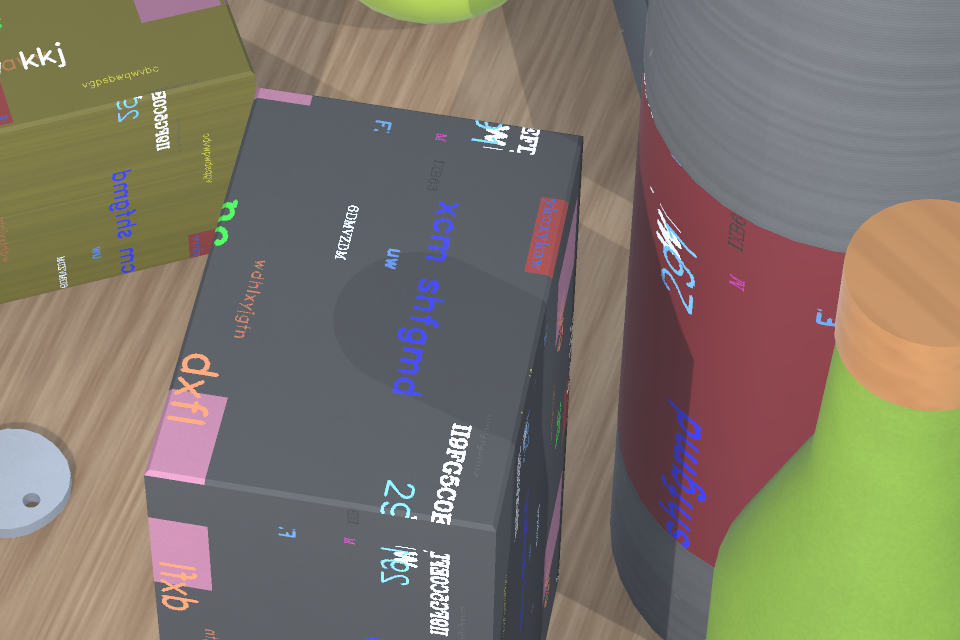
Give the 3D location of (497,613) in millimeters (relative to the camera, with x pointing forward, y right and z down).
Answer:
(696, 3, 54)

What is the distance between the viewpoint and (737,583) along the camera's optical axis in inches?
26.27

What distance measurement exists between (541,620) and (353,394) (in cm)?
14.1

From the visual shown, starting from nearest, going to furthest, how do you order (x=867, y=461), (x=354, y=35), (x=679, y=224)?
1. (x=867, y=461)
2. (x=679, y=224)
3. (x=354, y=35)

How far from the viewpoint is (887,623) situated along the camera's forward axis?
2.119 ft

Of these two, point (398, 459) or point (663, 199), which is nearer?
point (398, 459)

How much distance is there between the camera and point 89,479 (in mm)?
858

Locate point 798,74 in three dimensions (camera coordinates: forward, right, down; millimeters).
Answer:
(669, 56, -43)

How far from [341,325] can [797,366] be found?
0.315ft

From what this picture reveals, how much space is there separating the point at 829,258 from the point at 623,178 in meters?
0.213

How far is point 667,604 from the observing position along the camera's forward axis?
2.699 feet

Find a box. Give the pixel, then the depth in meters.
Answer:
[372, 383], 0.685 meters

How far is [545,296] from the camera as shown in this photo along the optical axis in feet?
2.289

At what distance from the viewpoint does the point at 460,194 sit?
2.335ft

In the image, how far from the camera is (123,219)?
0.877 m

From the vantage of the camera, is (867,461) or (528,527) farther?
(528,527)

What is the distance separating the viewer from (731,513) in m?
0.780
